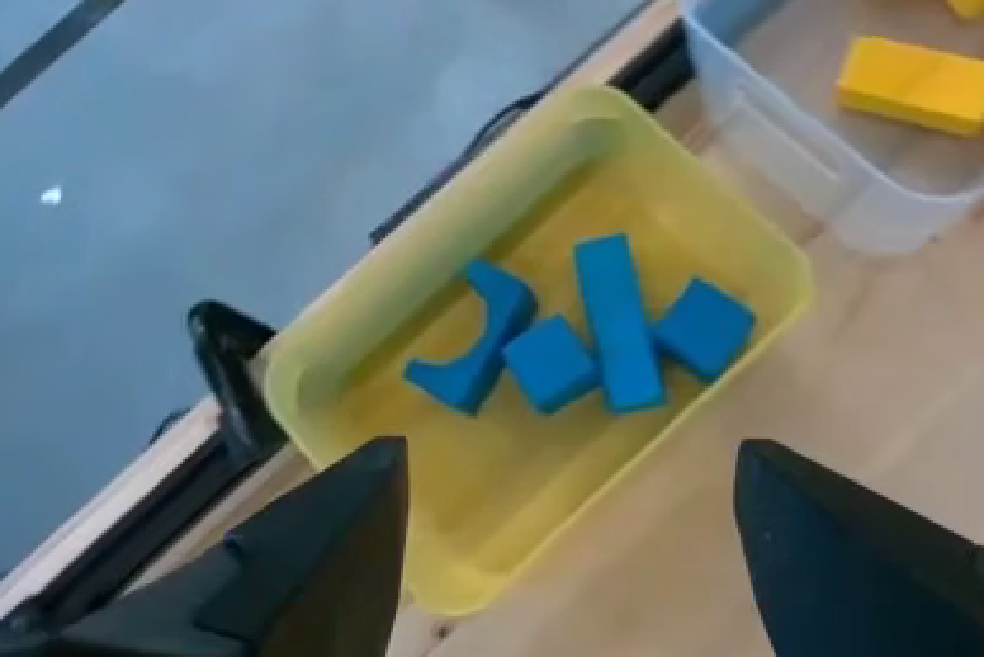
What vertical jog, in the gripper frame, puts the fingertips in line with the yellow bin @ x=457, y=485 (inches)? Should be 5.1 inches down.
Give the depth of the yellow bin @ x=457, y=485 relative to the camera. In inches, please. About 14.2 inches from the camera.
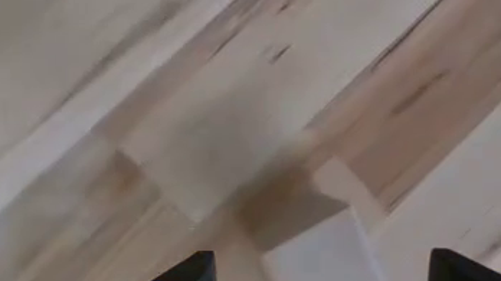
What vertical jog, in the gripper frame, puts the fingertips in line with the tan cube @ x=327, y=271 (inches)? Should be 0.5 inches down.
Give the depth of the tan cube @ x=327, y=271 relative to the camera. In inches, please. About 5.2 inches from the camera.
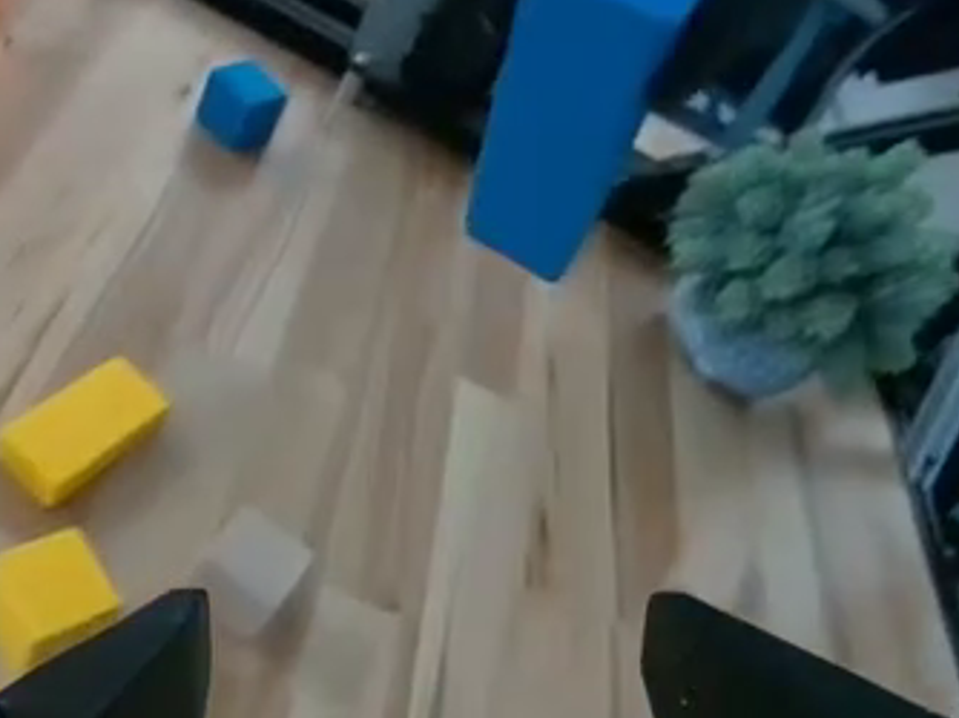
What vertical jog, in the gripper frame, puts the fingertips in line with the blue cube @ x=245, y=104 (inches)? Should be 2.8 inches up.
Give the depth of the yellow cube @ x=47, y=590 relative to the camera. In inches, please. About 10.9 inches from the camera.
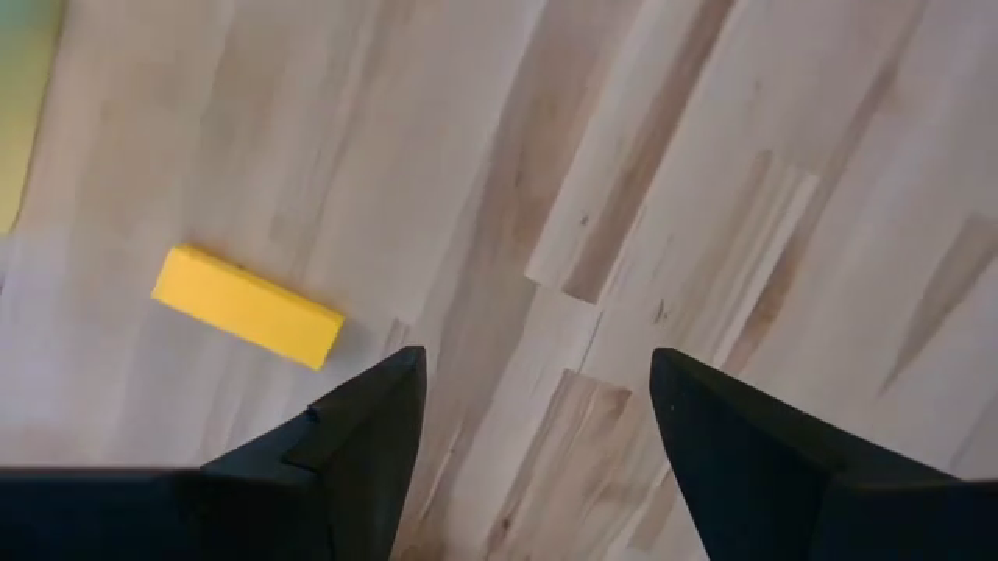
Give the depth of the yellow bar @ x=247, y=304 relative to the camera. In inches, please. About 9.9 inches from the camera.
